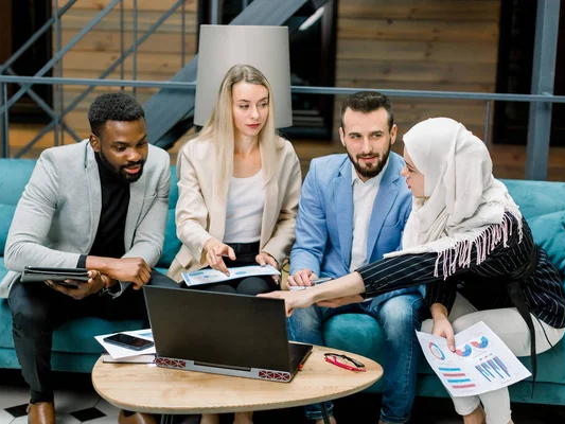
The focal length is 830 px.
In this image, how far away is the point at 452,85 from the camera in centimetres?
659

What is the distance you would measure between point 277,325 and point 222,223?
43.1 inches

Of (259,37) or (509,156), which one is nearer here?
(259,37)

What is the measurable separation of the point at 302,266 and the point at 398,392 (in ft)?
1.78

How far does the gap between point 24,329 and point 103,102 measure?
792 mm

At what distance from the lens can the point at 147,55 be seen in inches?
254

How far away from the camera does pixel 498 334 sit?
2.57 m

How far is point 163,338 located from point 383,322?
2.84ft

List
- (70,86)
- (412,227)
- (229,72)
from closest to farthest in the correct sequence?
(412,227), (229,72), (70,86)

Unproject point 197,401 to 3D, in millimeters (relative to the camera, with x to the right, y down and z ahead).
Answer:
(-202, 451, 1985)

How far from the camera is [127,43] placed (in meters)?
6.36

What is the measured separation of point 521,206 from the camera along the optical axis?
3.33m

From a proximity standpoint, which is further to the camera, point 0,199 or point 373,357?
point 0,199

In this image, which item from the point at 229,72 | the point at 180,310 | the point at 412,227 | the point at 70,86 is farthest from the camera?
the point at 70,86

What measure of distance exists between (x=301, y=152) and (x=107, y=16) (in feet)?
5.96

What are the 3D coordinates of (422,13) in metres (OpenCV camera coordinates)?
(1.09, -1.55, 6.50)

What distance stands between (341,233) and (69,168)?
0.99 m

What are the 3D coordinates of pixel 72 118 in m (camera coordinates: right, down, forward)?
(-1.67, -0.75, 6.61)

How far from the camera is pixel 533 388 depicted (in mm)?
2671

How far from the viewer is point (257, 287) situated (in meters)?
2.93

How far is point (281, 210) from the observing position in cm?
324

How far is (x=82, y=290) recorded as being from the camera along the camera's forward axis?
8.93 ft

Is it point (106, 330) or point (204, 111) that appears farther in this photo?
point (204, 111)
